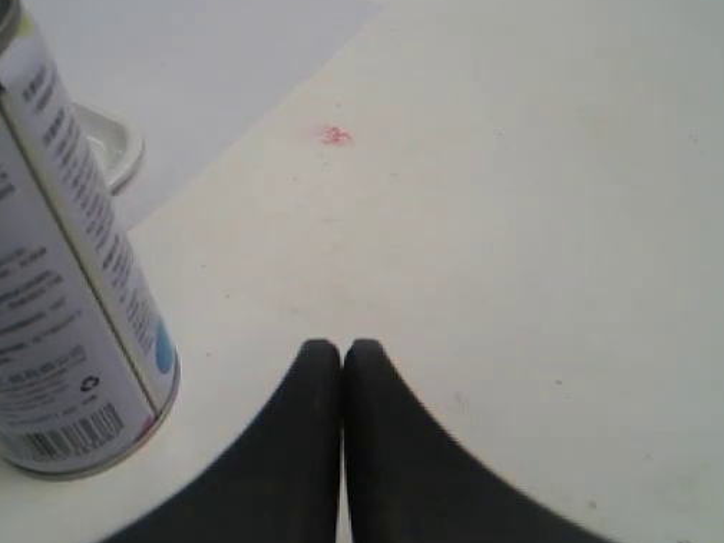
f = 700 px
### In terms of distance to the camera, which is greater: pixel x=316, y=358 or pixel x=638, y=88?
pixel x=638, y=88

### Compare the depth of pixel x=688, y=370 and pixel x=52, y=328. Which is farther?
pixel x=688, y=370

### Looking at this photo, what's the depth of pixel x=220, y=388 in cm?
23.4

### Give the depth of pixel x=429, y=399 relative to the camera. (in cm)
23.2

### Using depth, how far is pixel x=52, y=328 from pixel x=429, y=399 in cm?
11.9

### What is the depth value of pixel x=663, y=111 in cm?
32.7

